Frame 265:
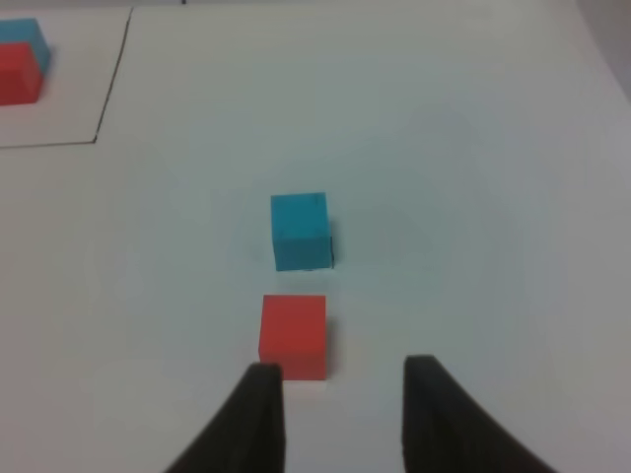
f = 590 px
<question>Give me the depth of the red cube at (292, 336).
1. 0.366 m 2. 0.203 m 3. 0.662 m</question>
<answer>1</answer>
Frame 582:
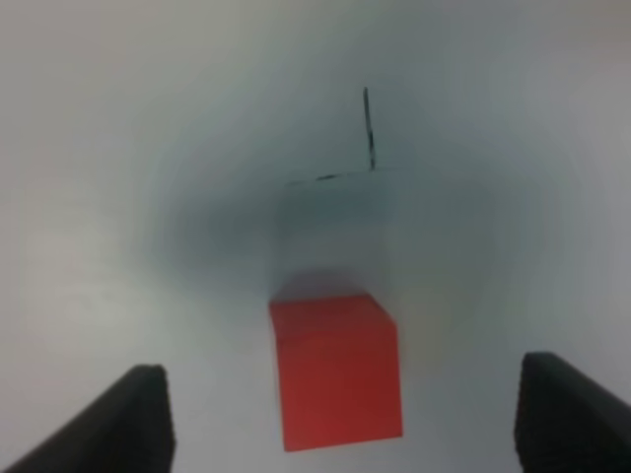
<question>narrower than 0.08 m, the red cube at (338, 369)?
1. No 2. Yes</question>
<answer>2</answer>
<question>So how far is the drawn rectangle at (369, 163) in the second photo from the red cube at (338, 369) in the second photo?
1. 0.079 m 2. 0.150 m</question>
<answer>1</answer>
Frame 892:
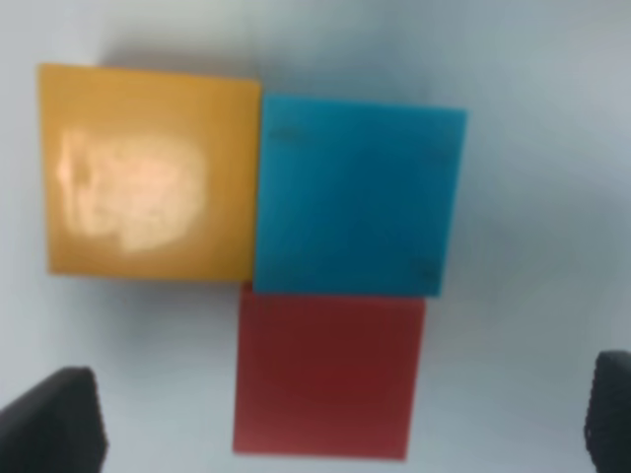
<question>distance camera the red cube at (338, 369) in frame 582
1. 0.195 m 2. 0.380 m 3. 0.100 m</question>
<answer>1</answer>
